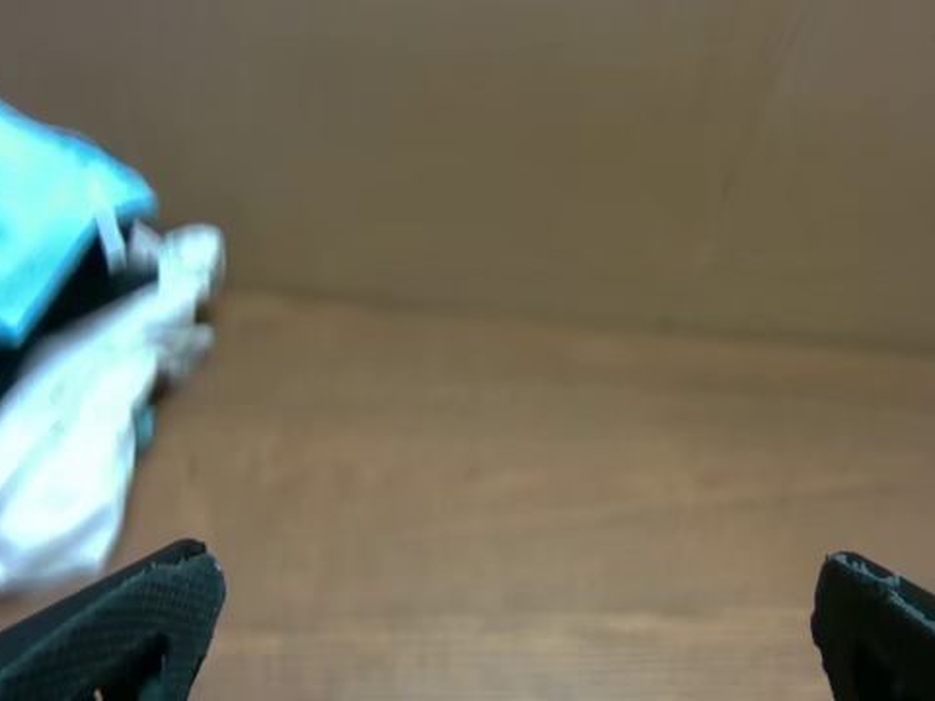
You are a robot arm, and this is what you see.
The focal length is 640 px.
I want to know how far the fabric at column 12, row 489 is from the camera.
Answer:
29.8 centimeters
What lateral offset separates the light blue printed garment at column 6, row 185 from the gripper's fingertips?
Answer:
left: 25.6 centimeters
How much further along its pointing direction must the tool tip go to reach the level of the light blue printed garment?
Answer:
24.7 centimeters
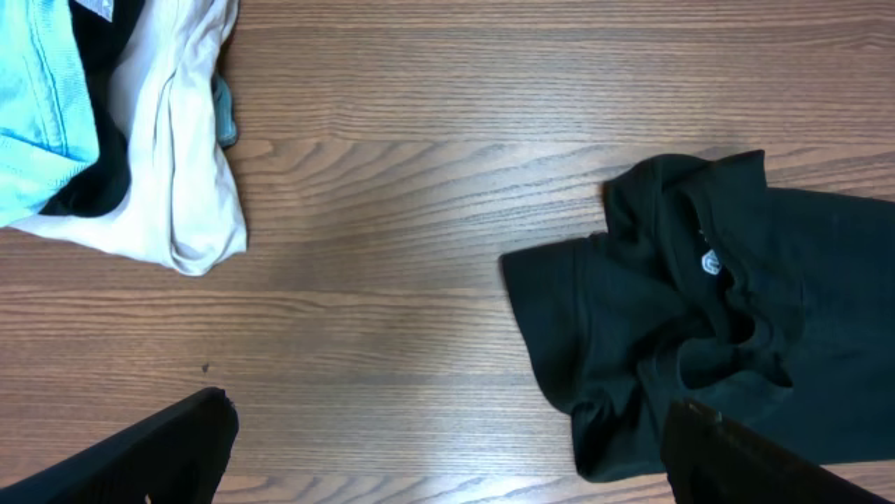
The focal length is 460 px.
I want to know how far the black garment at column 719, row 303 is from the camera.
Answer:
35.8 centimeters
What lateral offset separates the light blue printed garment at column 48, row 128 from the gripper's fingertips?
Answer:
left: 21.8 centimeters
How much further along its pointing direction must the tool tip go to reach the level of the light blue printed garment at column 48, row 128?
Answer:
17.9 centimeters
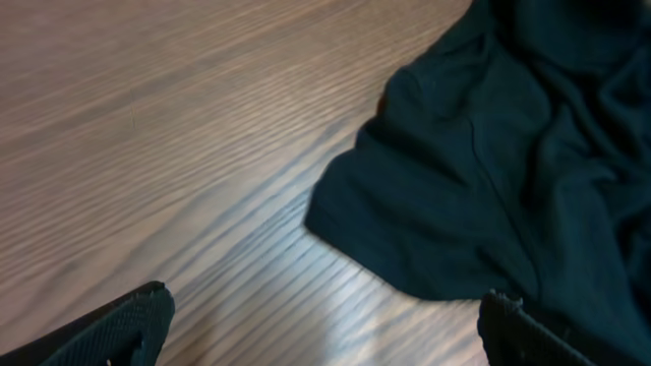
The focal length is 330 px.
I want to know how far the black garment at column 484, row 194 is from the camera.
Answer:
22.3 centimeters
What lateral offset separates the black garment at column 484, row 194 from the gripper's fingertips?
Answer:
right: 10.8 centimeters
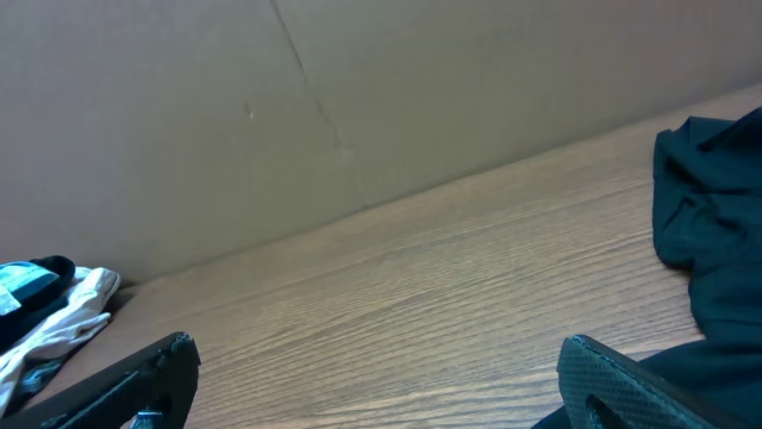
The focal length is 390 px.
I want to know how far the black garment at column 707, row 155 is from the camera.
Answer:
37.6 centimeters
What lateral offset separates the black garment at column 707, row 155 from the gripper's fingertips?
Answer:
right: 32.2 centimeters
